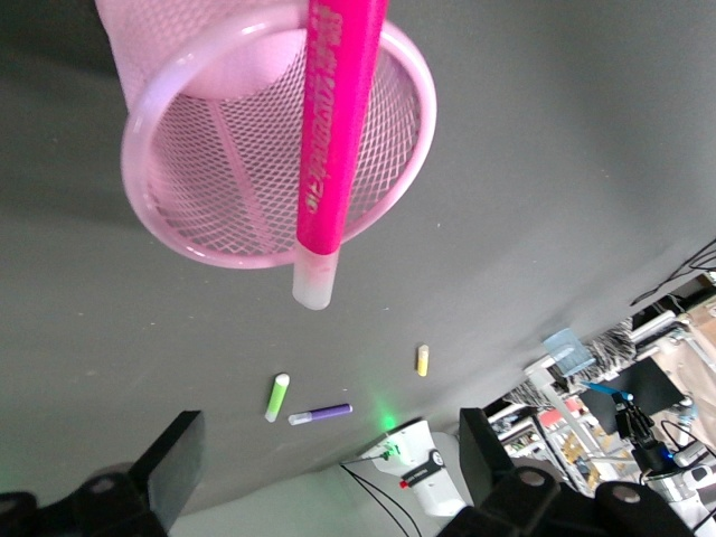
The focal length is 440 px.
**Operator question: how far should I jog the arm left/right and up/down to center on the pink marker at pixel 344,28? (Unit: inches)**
0.3 inches to the right and 4.5 inches up, then it's aligned.

